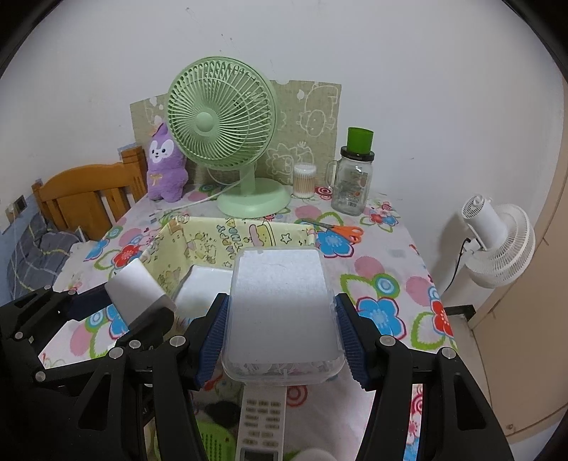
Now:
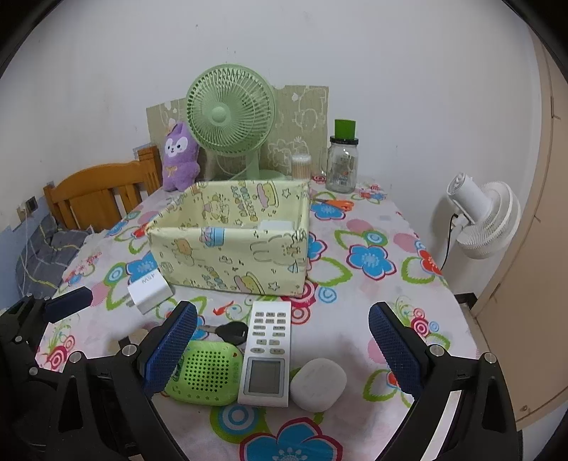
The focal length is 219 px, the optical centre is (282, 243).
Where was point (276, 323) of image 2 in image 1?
[269, 413]
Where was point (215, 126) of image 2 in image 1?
[200, 135]
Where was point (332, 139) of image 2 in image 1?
[343, 151]
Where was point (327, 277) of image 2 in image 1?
hidden
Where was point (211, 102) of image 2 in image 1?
[197, 104]
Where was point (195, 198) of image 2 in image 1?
[175, 237]
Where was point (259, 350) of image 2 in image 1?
[252, 442]
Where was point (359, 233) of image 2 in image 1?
[368, 278]
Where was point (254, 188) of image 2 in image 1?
[246, 229]
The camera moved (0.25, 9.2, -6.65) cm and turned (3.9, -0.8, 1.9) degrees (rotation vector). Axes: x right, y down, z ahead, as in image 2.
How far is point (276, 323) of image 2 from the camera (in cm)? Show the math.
Match in image 1: (269, 413)
Lens distortion: too large to triangulate
Depth by eye ~ 22.1 cm
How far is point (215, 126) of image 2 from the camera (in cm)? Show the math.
Match in image 1: (200, 135)
Lens distortion: too large to triangulate
Depth by eye ~ 39.7 cm
